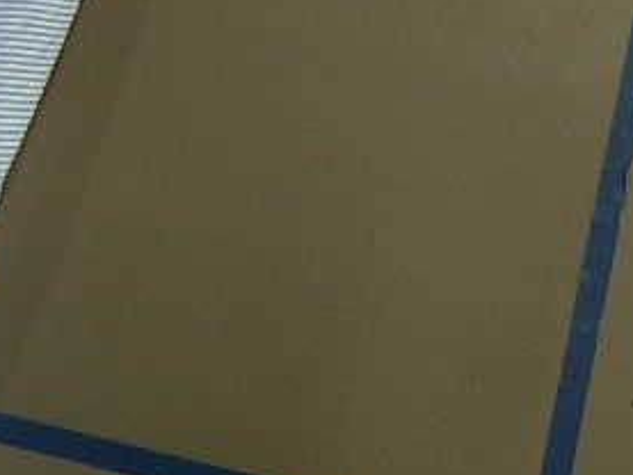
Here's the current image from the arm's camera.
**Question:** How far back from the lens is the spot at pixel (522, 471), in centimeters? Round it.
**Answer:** The camera is 36 centimeters from the spot at pixel (522, 471).

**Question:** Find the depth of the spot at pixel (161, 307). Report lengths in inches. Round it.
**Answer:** That's 14 inches.

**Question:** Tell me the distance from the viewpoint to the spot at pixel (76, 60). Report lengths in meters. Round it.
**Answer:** Roughly 0.38 meters from the viewpoint.

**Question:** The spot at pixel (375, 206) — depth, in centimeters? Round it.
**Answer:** I'd say 37 centimeters.

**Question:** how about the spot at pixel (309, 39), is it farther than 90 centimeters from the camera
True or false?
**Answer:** False.

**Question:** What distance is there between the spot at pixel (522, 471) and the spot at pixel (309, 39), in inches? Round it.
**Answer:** It's about 6 inches.

